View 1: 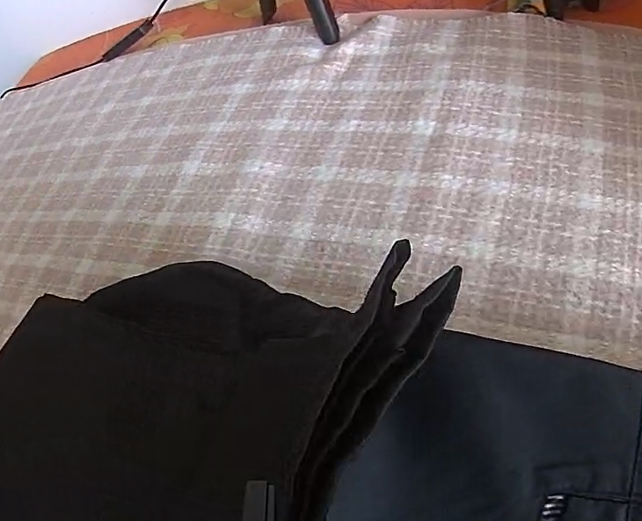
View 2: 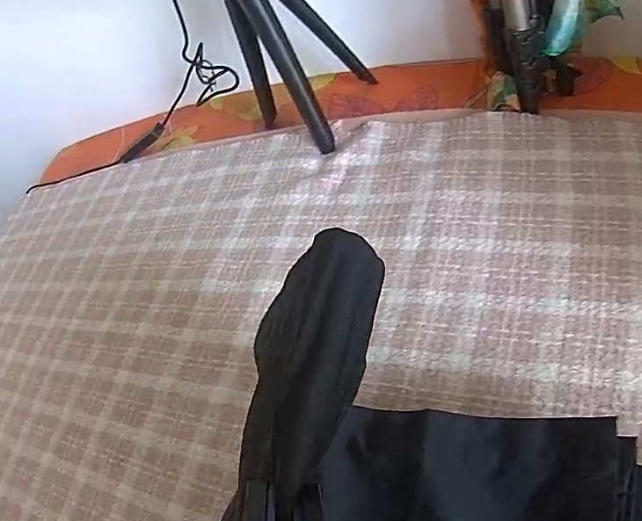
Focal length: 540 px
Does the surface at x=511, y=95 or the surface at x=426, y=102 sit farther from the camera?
The surface at x=426, y=102
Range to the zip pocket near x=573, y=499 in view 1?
153mm
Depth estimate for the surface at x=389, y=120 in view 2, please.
422mm
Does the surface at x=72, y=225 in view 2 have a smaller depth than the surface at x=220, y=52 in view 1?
No
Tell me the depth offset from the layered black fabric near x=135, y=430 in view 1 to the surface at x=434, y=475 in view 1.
-54mm
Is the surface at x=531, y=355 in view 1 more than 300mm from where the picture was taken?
No
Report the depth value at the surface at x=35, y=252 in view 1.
358mm
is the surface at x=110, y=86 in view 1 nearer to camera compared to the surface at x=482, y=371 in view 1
No
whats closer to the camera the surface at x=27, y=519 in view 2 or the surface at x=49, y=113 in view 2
The surface at x=27, y=519 in view 2
